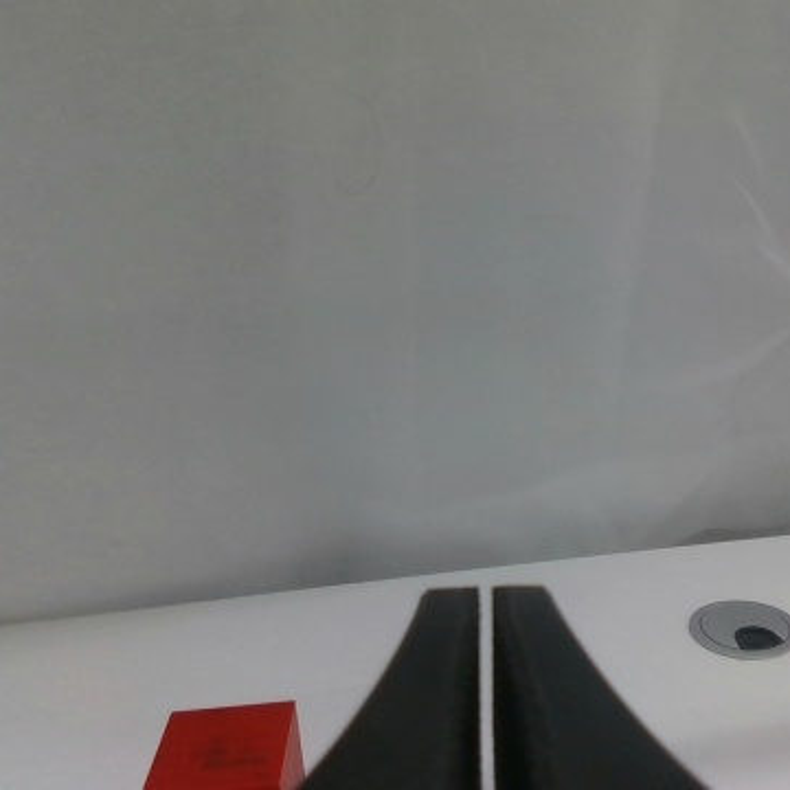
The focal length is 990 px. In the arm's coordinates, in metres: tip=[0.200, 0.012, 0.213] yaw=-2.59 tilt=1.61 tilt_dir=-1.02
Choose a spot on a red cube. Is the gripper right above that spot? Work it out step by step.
Red cube: at (224, 747)
Where the gripper would land: below the picture
Gap right in the picture ~ -0.097 m
Gap up in the picture ~ 0.218 m
Picture right, in the arm's axes = (cos(yaw), sin(yaw)) = (cos(-2.59), sin(-2.59)) = (-0.852, -0.524)
Picture up, in the arm's axes = (-sin(yaw), cos(yaw)) = (0.524, -0.852)
Move = gap right * picture right + gap up * picture up = -0.097 * (-0.852, -0.524) + 0.218 * (0.524, -0.852) = (0.197, -0.135) m
New position = tip + move = (0.200, 0.012) + (0.197, -0.135) = (0.397, -0.123) m
Length of the move = sqrt(0.197**2 + (-0.135)**2) = 0.239 m
Lined up (within 0.02 m)? 0.239 >= 0.02, so no
